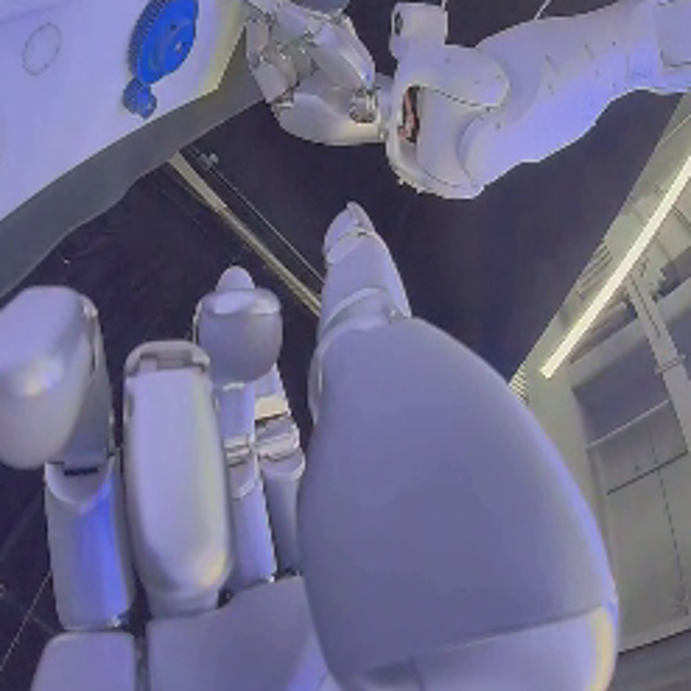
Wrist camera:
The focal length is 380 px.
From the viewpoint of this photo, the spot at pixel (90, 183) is 26 cm away.
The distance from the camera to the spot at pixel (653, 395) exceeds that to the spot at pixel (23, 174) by 208 cm.
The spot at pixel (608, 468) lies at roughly 244 cm from the camera.
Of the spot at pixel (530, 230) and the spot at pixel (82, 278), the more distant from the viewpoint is the spot at pixel (530, 230).
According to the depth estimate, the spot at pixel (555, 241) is 123 cm from the camera.
